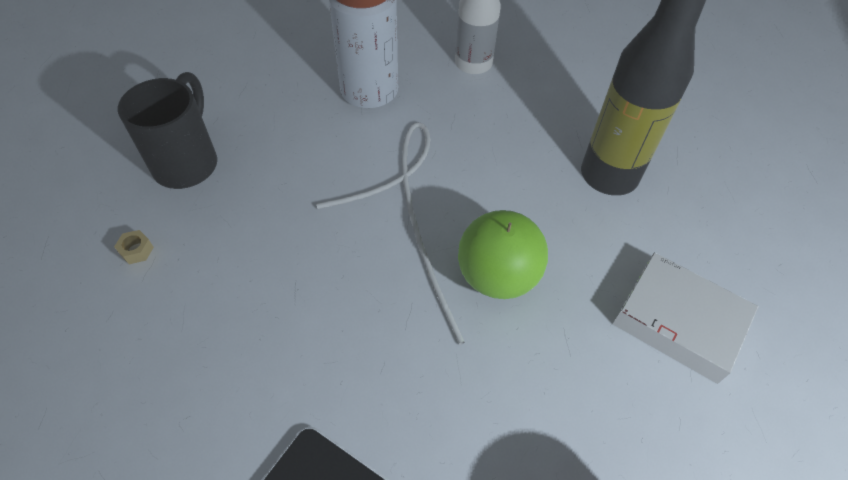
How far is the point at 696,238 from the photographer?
56.5 centimetres

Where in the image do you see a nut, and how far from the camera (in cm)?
[131, 241], 54.4 cm

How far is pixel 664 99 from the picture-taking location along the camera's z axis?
48.8cm

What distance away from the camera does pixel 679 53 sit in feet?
1.514

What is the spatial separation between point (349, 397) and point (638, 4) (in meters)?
0.618

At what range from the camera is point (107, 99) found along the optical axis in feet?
2.144

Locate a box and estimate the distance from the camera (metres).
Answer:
[687,318], 0.489 metres

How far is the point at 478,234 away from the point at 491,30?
0.901ft

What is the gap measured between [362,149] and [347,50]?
98mm

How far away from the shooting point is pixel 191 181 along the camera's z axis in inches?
22.93

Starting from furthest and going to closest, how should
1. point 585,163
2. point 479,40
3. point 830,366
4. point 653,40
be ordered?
point 479,40 > point 585,163 > point 830,366 > point 653,40

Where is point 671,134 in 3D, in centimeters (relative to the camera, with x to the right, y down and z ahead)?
(26.5, -11.3, 64.0)

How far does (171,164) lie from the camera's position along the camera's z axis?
0.557 meters

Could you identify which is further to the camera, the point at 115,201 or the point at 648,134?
the point at 115,201

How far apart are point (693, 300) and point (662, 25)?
0.222m

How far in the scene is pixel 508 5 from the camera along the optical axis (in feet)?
2.501

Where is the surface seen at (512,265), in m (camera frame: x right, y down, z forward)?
(0.070, 0.020, 0.472)

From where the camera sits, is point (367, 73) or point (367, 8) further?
point (367, 73)

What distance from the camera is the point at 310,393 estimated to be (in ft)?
1.553
